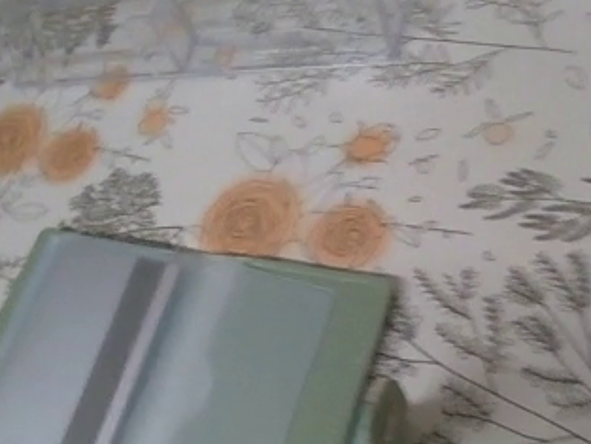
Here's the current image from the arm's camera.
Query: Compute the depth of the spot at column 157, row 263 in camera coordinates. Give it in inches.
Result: About 11.0 in.
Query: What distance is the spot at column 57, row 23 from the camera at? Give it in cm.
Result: About 39.8 cm.
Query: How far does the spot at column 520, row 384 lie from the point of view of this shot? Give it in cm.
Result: About 21.4 cm.
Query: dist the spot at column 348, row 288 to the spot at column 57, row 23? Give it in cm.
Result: About 23.6 cm.
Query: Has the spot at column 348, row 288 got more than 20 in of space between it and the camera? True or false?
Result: False.
